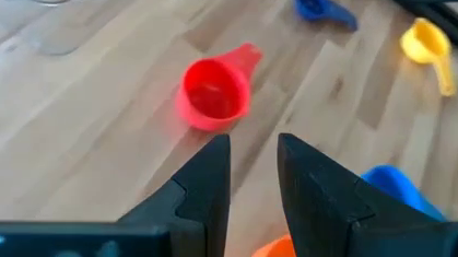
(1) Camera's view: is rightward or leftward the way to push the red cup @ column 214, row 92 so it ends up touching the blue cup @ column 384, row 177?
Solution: Rightward.
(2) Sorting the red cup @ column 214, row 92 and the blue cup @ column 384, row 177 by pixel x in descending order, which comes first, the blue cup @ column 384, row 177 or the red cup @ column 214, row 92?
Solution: The blue cup.
